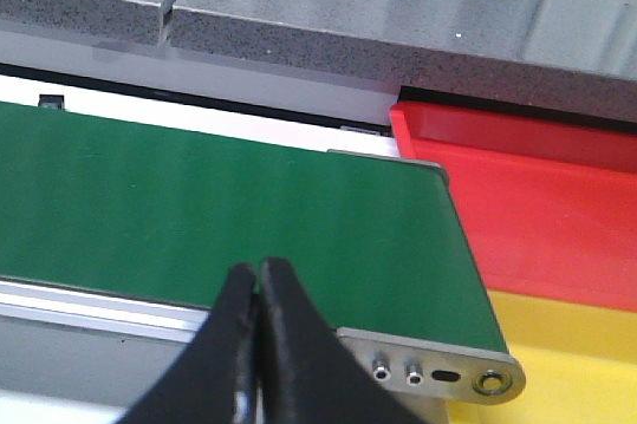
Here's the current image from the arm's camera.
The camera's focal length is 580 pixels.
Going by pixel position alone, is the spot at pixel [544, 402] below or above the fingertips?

The spot at pixel [544, 402] appears below the fingertips in the photo.

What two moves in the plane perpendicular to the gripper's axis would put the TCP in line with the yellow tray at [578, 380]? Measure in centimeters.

Move 17.3 centimeters to the right and 16.3 centimeters down.

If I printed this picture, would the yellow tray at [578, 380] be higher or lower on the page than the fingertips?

The yellow tray at [578, 380] is lower in the picture.

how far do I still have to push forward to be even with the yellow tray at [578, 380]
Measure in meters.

0.162 meters or so.

